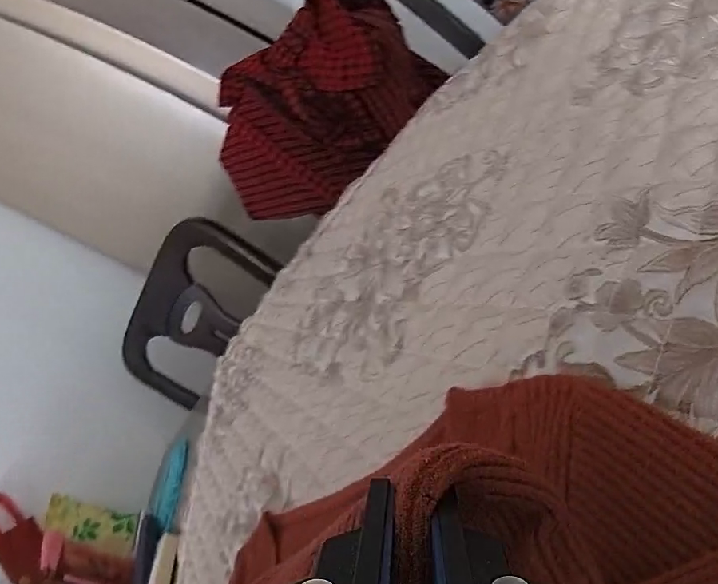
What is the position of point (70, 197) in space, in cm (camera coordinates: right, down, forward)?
(-76.6, -27.8, 113.9)

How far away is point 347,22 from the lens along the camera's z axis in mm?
633

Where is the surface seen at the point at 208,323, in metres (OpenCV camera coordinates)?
(-0.289, 0.053, 0.912)

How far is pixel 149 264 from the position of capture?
1283 mm

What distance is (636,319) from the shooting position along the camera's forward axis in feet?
0.49

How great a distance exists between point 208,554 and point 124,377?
0.79m

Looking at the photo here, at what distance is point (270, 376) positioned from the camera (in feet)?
1.59

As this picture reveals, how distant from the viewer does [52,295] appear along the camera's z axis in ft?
3.59

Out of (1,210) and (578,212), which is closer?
(578,212)

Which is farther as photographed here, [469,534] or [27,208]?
[27,208]

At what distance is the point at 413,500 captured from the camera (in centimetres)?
10.5

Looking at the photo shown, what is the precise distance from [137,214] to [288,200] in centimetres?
56.8

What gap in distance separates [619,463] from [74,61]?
121.0cm

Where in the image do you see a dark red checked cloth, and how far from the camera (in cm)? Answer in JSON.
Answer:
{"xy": [313, 99], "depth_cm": 71.4}

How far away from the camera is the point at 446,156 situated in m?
0.36

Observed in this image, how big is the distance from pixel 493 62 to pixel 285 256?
618mm

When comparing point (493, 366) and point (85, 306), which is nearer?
point (493, 366)

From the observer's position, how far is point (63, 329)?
1.06m
